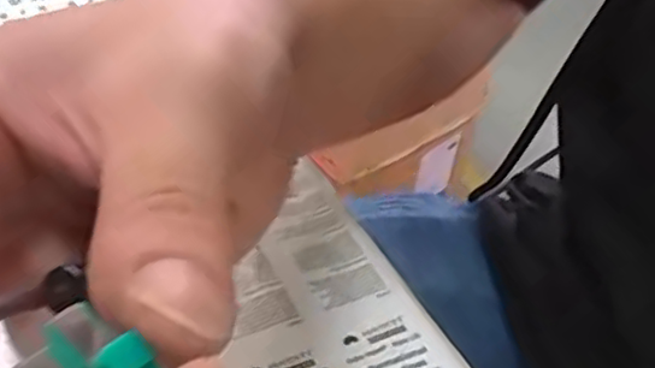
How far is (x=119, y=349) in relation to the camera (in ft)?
0.31

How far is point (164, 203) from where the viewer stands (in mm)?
113

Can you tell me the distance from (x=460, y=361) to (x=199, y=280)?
165 millimetres

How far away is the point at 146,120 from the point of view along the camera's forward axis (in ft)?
0.41

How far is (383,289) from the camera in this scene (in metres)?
0.27

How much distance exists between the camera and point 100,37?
14.5 cm

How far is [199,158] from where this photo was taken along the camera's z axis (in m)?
0.12

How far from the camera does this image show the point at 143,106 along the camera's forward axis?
0.13 metres

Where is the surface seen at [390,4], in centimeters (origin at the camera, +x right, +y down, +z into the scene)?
(2.2, -6.4, 27.2)

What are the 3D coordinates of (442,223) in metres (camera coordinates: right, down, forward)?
(0.062, 0.022, 0.406)

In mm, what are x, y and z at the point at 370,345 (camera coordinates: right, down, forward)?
(14, 55, 247)

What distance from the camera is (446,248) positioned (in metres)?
0.39

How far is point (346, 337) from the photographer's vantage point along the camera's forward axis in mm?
249

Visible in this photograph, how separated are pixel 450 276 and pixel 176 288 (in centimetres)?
28.2
